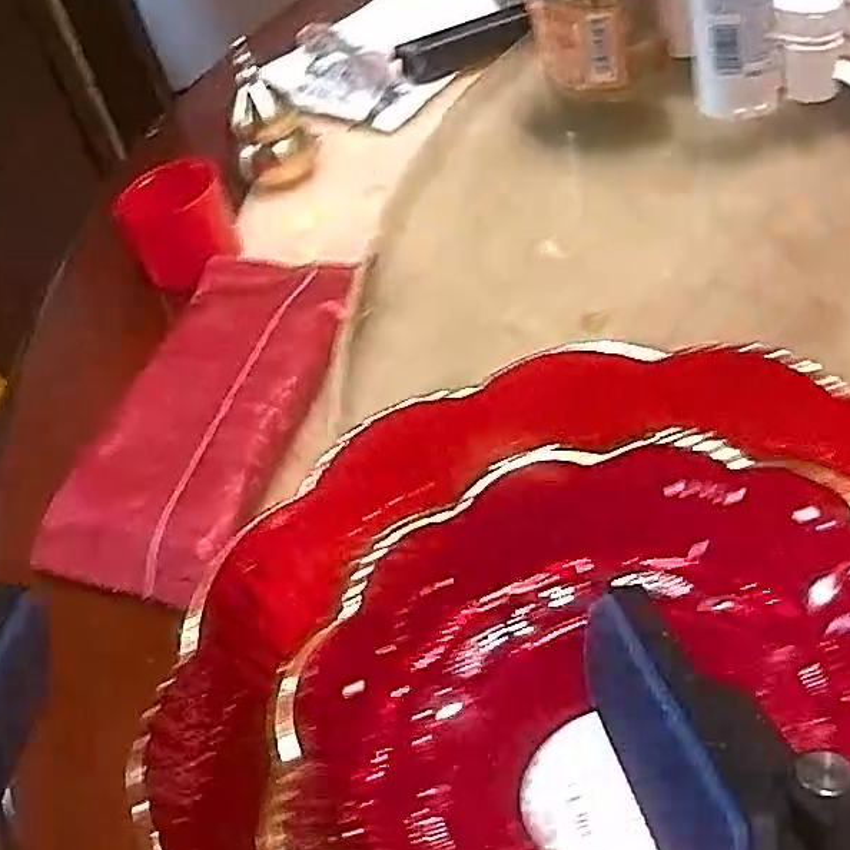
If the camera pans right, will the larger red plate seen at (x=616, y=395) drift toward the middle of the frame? Yes
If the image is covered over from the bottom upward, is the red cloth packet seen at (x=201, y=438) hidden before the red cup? Yes
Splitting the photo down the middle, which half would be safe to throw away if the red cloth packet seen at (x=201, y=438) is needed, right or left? Right
